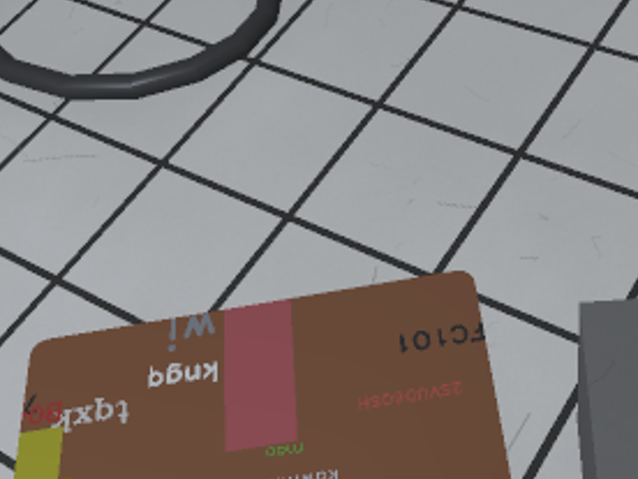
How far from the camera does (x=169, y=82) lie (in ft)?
0.754

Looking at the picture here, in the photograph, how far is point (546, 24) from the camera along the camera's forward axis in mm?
223

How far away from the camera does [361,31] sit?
0.766ft

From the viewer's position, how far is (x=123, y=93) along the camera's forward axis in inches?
9.10

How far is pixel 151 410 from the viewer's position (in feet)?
0.593

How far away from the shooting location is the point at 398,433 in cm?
16.8
